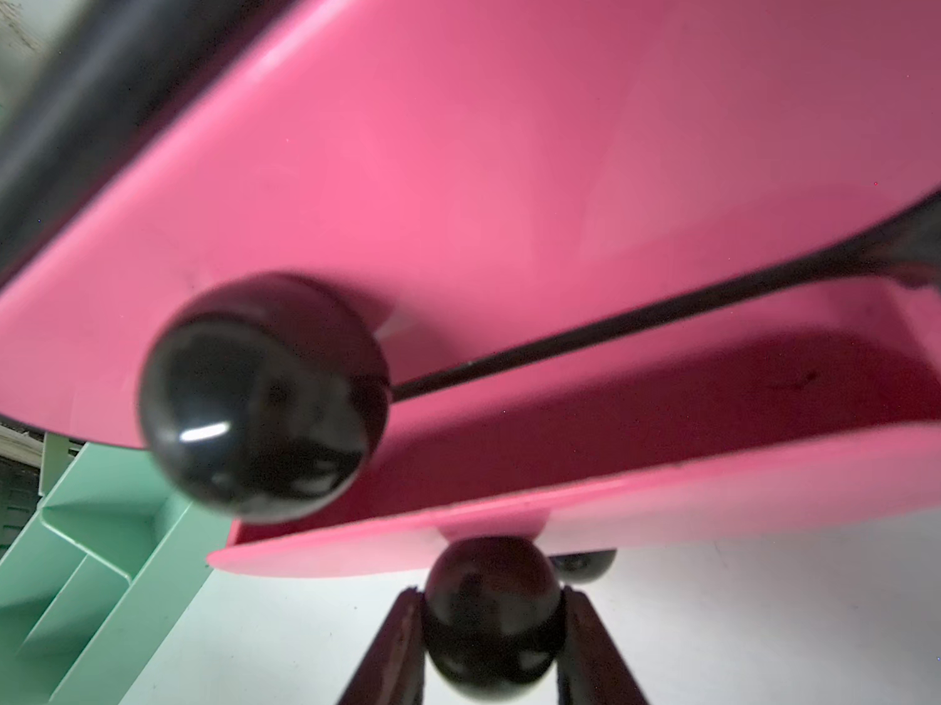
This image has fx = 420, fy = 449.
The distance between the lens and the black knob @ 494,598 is 8.1 cm.
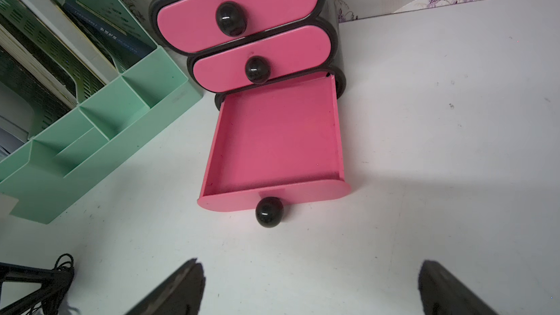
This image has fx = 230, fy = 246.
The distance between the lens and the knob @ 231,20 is 22.3 cm.
